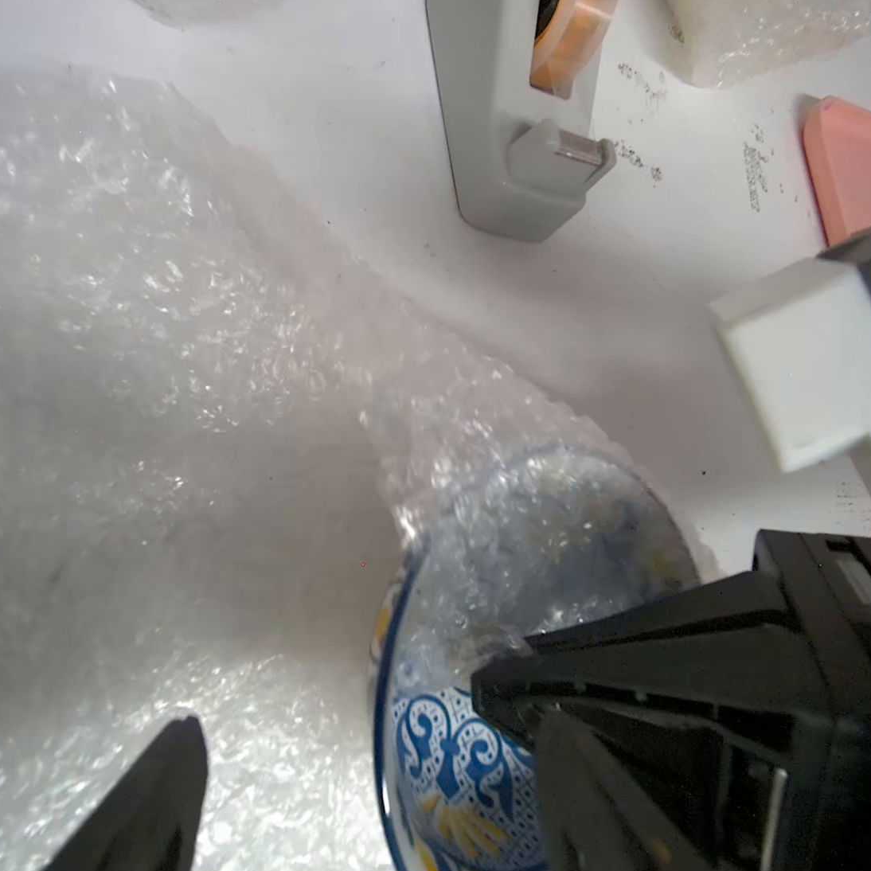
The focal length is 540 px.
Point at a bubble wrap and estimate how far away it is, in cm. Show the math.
Position in the image: (757, 20)
Opposite edges: (679, 29), (869, 29)
Apparent size = 869 − 679 = 190 px
Real size ≈ 10.0 cm
Distance from the camera = focal length × real size / apparent size = 540 × 10.0 / 190 = 28.4 cm
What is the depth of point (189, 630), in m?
0.15
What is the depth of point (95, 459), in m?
0.15
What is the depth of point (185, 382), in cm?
16.0
